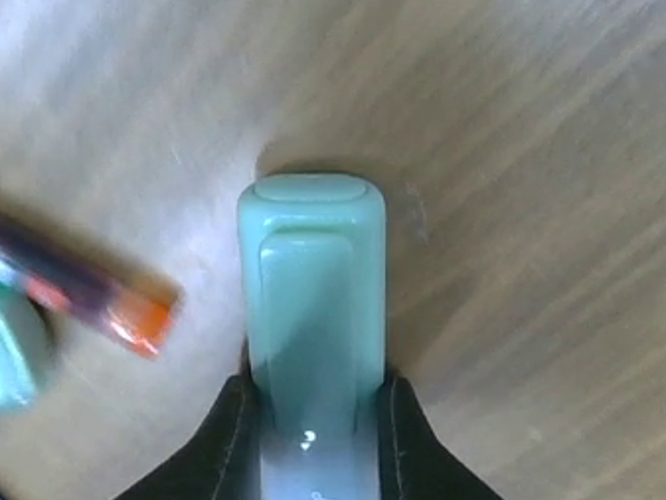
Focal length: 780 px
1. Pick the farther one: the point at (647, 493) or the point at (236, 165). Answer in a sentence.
The point at (647, 493) sits farther back.
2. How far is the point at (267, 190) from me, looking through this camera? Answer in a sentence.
The camera is 0.122 m from the point at (267, 190).
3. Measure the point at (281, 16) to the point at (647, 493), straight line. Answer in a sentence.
They're about 0.117 m apart.
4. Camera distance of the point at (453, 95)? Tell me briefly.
Roughly 0.122 m.
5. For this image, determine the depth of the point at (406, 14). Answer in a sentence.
It's roughly 0.118 m from the lens.
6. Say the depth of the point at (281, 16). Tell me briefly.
0.120 m or so.
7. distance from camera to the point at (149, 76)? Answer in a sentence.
It's about 0.126 m away.
